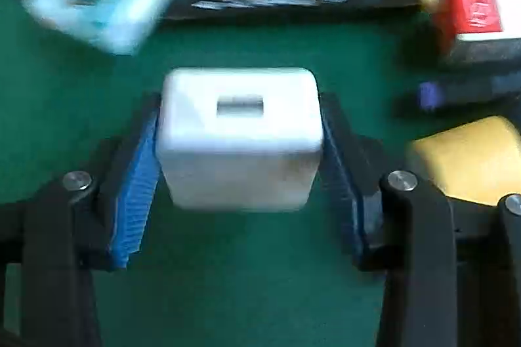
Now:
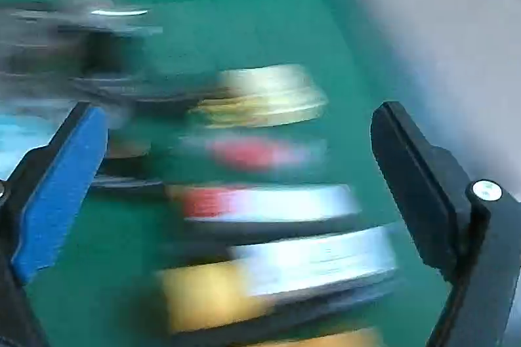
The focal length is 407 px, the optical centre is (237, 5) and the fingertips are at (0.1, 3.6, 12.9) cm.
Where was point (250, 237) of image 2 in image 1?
[514, 63]
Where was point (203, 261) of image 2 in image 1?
[460, 105]
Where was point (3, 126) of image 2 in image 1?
out of view
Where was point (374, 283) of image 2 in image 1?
out of view
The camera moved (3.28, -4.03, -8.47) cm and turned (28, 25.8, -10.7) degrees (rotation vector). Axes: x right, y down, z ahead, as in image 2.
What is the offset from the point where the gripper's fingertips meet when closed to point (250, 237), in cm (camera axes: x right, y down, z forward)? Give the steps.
Same point in image 1: (514, 63)
Lens distortion: too large to triangulate
Depth by eye ≈ 23.2 cm
Right of the camera ≈ 0.9 cm
Down from the camera ≈ 15.1 cm
From the fingertips = (right, down, depth) − fingertips = (0.9, 15.1, 23.2) − (0.1, 3.6, 12.9) = (0.8, 11.5, 10.3) cm
Between the fingers? no
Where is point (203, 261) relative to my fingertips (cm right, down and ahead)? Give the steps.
Same point in image 1: (460, 105)
Lens distortion: too large to triangulate
Depth by eye ≈ 21.3 cm
Right of the camera ≈ -2.1 cm
Down from the camera ≈ 15.7 cm
From the fingertips = (right, down, depth) − fingertips = (-2.1, 15.7, 21.3) − (0.1, 3.6, 12.9) = (-2.2, 12.1, 8.4) cm
Between the fingers? no
